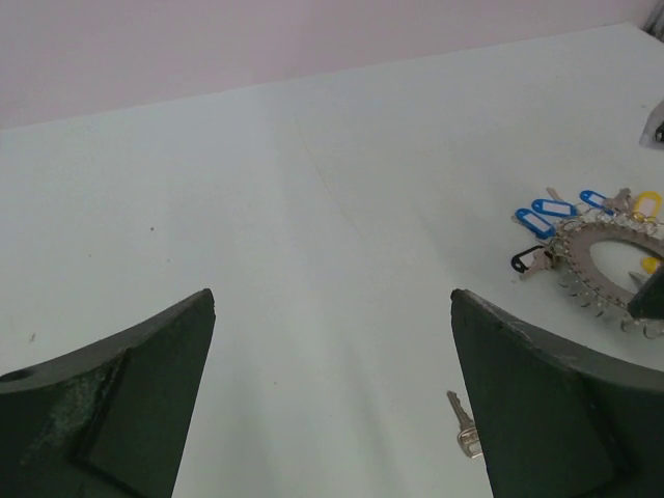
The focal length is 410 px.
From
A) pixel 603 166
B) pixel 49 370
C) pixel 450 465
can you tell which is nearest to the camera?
pixel 49 370

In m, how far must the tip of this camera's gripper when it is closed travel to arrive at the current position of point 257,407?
0.234

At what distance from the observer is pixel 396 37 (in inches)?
25.09

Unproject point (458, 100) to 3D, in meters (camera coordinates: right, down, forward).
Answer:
(0.184, -0.228, 0.605)

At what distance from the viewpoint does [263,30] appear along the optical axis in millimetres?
572

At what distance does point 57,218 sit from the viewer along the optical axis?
0.474 metres

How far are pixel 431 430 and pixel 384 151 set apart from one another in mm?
348

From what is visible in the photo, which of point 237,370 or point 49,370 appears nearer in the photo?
point 49,370

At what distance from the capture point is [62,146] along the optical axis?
1.815ft

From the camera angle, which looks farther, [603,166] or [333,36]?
[333,36]

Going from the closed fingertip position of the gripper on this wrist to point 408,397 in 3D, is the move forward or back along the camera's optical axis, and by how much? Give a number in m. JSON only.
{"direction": "forward", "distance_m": 0.197}

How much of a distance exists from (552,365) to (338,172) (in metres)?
0.455

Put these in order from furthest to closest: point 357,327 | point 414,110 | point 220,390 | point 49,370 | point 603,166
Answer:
point 414,110 → point 603,166 → point 357,327 → point 220,390 → point 49,370

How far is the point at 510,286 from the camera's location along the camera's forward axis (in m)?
0.409

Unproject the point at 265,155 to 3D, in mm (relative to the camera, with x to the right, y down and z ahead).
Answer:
(-94, -129, 539)

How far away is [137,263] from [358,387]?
270mm

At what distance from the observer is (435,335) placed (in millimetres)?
379

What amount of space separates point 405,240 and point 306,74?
0.353 meters

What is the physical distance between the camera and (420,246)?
0.444 meters

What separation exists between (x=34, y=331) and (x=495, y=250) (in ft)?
1.549

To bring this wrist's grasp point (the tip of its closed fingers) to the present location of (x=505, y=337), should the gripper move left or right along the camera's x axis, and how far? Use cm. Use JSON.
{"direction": "right", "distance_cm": 4.5}

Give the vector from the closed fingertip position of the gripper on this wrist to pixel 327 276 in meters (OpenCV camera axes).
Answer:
(-0.007, 0.008, 0.274)

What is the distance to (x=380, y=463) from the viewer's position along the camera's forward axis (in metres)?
0.316

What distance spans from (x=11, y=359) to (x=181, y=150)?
0.307 metres

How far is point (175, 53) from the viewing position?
0.562 m

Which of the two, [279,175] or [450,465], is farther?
[279,175]

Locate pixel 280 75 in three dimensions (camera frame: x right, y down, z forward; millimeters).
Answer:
(-86, -276, 629)
